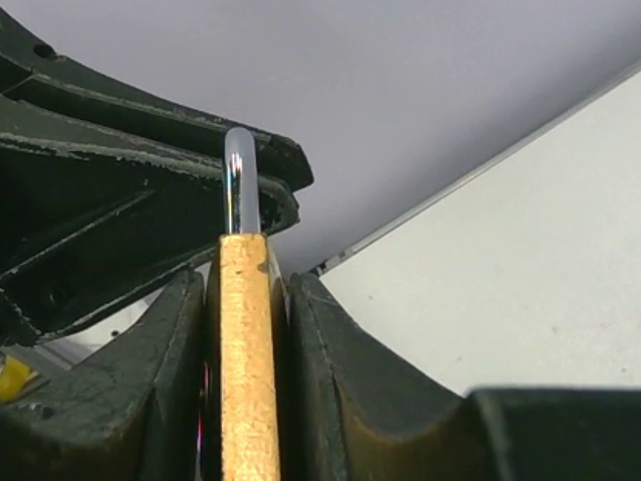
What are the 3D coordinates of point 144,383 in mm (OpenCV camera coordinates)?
(-22, 17, 82)

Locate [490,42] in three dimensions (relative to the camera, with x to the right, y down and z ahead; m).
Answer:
(0.191, -0.224, 0.761)

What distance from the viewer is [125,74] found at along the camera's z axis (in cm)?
64.1

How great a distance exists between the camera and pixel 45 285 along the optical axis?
15.9 centimetres

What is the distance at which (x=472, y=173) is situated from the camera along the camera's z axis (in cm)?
82.8

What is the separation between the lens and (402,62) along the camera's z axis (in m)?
0.741

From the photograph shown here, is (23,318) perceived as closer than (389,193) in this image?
Yes

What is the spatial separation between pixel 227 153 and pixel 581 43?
76.9cm

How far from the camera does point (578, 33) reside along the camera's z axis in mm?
793

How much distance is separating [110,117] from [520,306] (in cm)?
60.3

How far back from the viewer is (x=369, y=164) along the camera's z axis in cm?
82.5

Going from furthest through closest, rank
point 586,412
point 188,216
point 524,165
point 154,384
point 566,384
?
point 524,165 > point 566,384 > point 188,216 > point 154,384 > point 586,412

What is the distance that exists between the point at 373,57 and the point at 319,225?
24.1 cm

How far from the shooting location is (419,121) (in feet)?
2.640

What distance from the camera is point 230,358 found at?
0.348ft

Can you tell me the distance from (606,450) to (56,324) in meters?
0.157

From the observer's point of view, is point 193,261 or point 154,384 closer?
point 154,384

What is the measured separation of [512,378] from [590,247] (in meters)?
0.158

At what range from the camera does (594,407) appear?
35 mm

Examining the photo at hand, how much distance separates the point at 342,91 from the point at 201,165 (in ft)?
1.996

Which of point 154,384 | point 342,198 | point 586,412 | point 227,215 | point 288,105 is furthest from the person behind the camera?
point 342,198

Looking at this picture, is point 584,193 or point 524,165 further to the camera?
point 524,165

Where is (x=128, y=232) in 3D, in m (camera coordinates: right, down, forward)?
(-0.045, -0.002, 0.154)
